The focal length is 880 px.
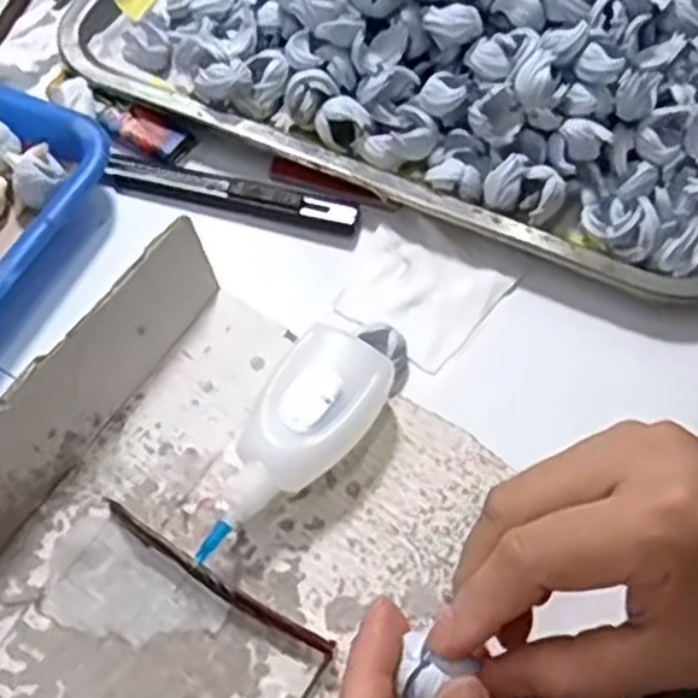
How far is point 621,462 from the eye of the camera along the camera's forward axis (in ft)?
0.802

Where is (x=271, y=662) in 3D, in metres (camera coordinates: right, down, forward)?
(-0.028, 0.111, 0.304)

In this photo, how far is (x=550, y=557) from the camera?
9.16 inches

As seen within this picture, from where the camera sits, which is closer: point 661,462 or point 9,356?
point 661,462

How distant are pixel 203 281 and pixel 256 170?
0.073 metres

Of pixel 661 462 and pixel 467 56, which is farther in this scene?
pixel 467 56

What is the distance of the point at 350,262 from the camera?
15.87 inches

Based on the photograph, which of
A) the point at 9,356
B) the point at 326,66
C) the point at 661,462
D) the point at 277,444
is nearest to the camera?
the point at 661,462

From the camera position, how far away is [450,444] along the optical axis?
35.8 cm

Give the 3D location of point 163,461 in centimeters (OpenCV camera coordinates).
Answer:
(-7.5, 4.5, 34.3)

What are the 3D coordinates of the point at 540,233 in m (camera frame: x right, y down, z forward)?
(0.082, -0.050, 0.391)

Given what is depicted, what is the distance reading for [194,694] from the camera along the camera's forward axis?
0.298 meters

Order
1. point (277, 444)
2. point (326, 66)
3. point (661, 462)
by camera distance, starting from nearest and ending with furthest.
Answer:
point (661, 462)
point (277, 444)
point (326, 66)

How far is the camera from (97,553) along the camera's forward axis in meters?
0.318

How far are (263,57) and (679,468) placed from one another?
0.285 meters

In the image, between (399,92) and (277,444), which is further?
(399,92)

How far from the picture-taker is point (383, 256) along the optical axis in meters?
0.400

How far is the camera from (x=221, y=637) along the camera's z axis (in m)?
0.308

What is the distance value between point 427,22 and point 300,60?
60 mm

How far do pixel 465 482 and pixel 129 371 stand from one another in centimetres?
14.1

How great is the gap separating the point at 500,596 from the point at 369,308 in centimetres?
17.6

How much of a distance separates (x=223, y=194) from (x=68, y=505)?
0.158 meters

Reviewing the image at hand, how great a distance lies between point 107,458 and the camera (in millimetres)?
340
